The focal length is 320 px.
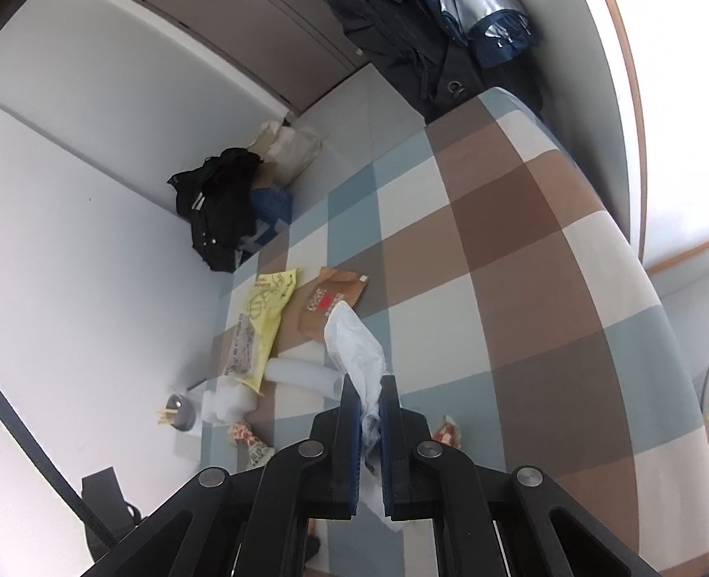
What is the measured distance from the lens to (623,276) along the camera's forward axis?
0.390ft

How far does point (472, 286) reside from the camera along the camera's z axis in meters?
0.18

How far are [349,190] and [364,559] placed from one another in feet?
1.06

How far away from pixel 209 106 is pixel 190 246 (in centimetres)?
106.5

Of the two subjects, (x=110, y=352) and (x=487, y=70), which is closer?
(x=487, y=70)

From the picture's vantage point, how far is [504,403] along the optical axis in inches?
5.59

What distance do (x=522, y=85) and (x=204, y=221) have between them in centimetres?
113.5

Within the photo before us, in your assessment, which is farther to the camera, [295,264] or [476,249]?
[295,264]

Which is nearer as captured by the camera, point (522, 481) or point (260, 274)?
point (522, 481)

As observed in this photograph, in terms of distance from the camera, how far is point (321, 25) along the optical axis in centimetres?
167.0

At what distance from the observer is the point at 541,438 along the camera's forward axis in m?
0.12

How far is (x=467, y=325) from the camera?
0.18 metres

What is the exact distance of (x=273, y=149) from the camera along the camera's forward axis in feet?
4.73

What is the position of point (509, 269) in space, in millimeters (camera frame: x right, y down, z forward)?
(89, -12, 171)

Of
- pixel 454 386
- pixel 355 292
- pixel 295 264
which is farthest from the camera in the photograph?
pixel 295 264

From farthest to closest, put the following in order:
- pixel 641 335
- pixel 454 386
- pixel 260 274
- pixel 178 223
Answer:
1. pixel 178 223
2. pixel 260 274
3. pixel 454 386
4. pixel 641 335

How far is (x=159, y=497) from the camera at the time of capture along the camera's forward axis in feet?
2.52

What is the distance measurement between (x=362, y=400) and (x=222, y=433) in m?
0.28

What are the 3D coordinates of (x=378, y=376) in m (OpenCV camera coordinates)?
(0.009, 0.032, 0.113)

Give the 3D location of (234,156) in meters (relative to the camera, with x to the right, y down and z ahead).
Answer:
(-0.501, -0.549, 1.196)

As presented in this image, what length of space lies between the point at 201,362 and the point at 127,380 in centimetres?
31.5

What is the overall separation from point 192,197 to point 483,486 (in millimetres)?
1451

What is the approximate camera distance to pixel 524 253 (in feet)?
0.55
